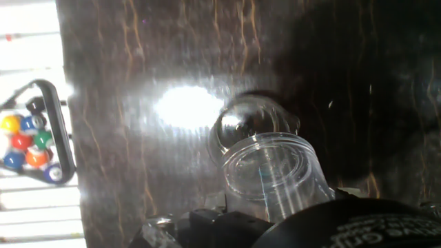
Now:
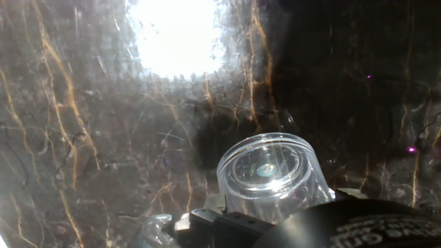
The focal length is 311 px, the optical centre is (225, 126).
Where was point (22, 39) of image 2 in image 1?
[134, 188]
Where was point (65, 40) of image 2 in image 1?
[157, 190]
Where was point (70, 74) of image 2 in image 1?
[156, 207]
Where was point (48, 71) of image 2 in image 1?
[145, 205]
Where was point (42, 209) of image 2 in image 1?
out of view
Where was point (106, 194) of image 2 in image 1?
out of view
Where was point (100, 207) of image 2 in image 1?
out of view
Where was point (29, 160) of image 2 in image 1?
out of view
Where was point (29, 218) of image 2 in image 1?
out of view
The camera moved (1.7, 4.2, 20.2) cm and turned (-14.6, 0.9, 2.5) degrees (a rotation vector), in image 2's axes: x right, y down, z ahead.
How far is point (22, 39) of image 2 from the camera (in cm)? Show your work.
Match in image 1: (134, 188)
Lens distortion: small
With the camera's turn undone = (134, 188) rotated by (14.6, -0.9, -2.5) degrees = (131, 112)
Shift in x = 131 - 22 = 109 px
Pixels from centre = 131 - 225 = -94 px
Depth = (focal length * move right - pixels from centre * move ahead) / shift = (311 * 1.7 - (-94) * 20.2) / 109 = (528.7 - (-1898.8)) / 109 = 2427.5 / 109 = 22.3 cm
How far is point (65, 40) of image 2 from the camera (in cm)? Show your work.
Match in image 1: (157, 190)
Lens distortion: small
With the camera's turn undone = (157, 190) rotated by (14.6, -0.9, -2.5) degrees = (154, 113)
Shift in x = 154 - 65 = 89 px
Pixels from centre = 154 - 225 = -71 px
Depth = (focal length * move right - pixels from centre * move ahead) / shift = (311 * 1.7 - (-71) * 20.2) / 89 = (528.7 - (-1434.2)) / 89 = 1962.9 / 89 = 22.1 cm
